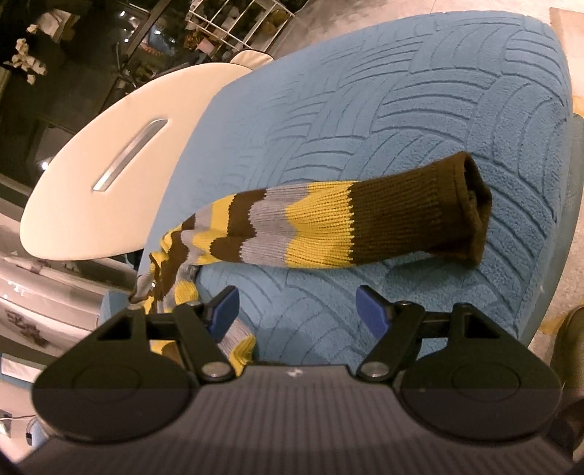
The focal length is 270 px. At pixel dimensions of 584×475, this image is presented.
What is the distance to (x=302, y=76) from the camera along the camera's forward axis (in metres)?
0.43

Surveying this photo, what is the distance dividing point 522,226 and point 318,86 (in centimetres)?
34.4

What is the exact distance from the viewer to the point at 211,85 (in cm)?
93.3

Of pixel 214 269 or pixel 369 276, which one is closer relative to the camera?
pixel 369 276

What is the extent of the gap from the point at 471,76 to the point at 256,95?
18.66 inches

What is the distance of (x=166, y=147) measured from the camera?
3.051ft

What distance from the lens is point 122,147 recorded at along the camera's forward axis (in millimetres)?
815

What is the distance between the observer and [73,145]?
0.69 m

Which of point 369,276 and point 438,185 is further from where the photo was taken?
point 369,276

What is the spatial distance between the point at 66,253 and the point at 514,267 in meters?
1.23

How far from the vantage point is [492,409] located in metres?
0.04

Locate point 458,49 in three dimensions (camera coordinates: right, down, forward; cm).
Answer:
(17.4, -19.3, 20.4)

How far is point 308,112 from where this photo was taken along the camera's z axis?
14.46 inches

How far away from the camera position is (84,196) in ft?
2.56

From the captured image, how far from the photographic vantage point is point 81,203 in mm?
781

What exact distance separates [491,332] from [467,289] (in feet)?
0.36

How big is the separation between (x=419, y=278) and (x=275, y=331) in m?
0.16

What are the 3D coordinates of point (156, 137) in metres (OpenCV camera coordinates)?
(-0.525, -0.354, 0.895)

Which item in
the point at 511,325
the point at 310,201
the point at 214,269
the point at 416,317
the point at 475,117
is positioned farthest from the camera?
the point at 214,269

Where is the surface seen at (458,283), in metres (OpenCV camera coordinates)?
(0.114, 0.037, 0.165)

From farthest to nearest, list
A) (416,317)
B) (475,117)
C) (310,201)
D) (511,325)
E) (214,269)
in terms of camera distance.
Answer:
(214,269) > (310,201) > (475,117) > (511,325) > (416,317)

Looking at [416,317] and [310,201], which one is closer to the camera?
[416,317]

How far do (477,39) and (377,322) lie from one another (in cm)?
30.3
